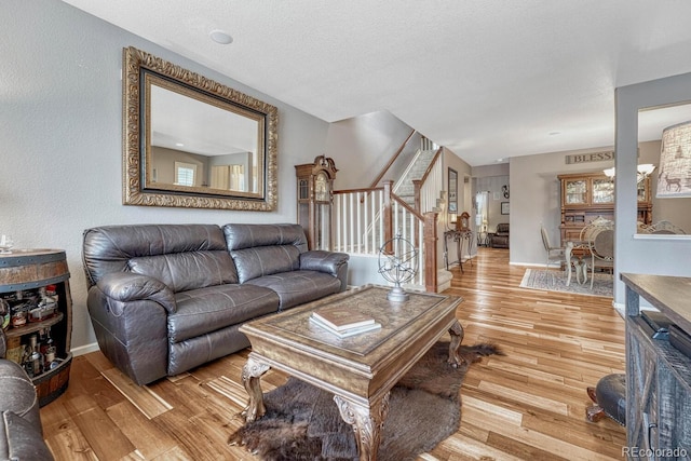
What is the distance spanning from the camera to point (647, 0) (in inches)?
80.1

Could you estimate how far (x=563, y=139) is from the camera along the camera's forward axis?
543cm

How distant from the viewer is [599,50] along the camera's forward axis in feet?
8.58

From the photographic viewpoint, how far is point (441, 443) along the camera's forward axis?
1.32m

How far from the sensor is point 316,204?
13.1ft

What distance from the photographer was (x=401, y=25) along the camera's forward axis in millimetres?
2287

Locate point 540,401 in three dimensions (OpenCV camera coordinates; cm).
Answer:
(107, 93, 164)

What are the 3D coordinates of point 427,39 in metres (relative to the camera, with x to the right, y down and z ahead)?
(0.67, -1.57, 2.46)

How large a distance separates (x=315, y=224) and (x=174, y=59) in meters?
2.25

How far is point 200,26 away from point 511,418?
3299 millimetres

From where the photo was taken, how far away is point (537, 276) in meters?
5.21

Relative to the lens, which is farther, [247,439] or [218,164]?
[218,164]

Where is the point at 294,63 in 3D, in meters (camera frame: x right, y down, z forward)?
(-0.49, -1.59, 2.84)

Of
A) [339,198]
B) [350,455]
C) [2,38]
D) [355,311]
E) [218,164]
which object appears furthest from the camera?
[339,198]

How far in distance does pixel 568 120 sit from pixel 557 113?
0.43m

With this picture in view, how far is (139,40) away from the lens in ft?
8.18

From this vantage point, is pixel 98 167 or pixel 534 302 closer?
pixel 98 167

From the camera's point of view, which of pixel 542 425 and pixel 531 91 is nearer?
pixel 542 425

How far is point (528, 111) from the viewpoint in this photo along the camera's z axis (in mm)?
4043

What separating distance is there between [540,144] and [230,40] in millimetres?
5706

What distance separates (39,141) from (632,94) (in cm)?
548

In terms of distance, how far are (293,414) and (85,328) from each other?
1.85m

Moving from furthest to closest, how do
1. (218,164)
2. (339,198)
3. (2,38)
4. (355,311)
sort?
(339,198)
(218,164)
(2,38)
(355,311)
